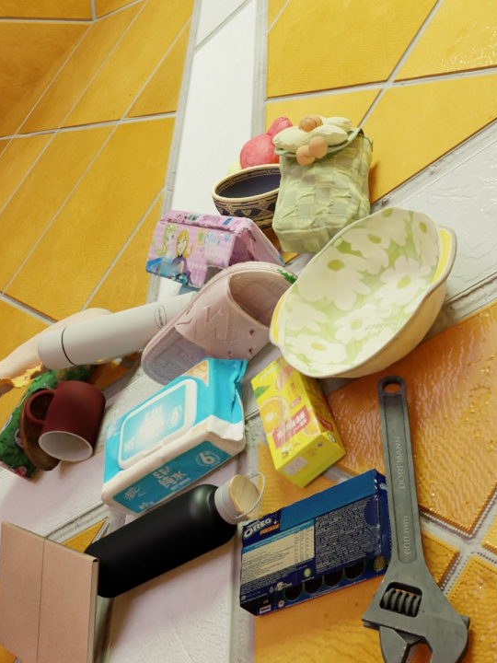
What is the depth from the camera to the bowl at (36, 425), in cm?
115.5
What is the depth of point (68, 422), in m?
1.093
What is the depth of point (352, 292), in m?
0.773
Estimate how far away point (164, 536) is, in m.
0.802
